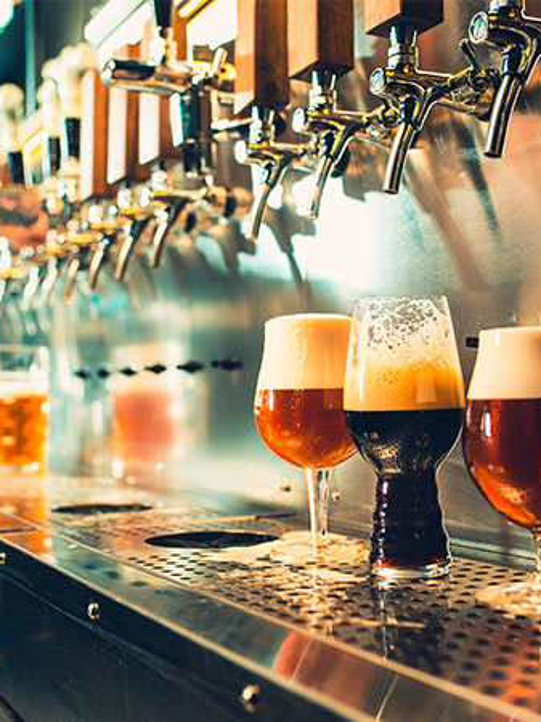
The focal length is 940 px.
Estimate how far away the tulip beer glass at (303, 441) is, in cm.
97.7
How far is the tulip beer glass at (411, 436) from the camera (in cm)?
86.1
